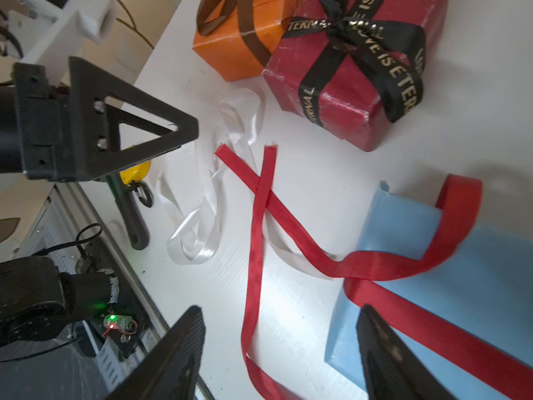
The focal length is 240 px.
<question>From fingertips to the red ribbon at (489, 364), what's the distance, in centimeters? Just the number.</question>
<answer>14</answer>
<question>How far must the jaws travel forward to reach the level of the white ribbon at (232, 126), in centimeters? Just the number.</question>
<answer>29</answer>
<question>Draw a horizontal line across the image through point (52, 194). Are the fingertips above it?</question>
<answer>no</answer>
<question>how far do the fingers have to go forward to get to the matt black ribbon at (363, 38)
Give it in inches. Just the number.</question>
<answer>7</answer>
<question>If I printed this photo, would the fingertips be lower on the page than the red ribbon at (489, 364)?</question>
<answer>no</answer>
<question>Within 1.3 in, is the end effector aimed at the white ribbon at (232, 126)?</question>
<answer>no</answer>
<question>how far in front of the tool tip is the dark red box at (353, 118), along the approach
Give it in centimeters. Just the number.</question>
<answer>16</answer>
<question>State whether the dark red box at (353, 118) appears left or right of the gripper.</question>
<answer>right</answer>
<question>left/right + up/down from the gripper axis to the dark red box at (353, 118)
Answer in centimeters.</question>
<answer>7 right / 4 up</answer>
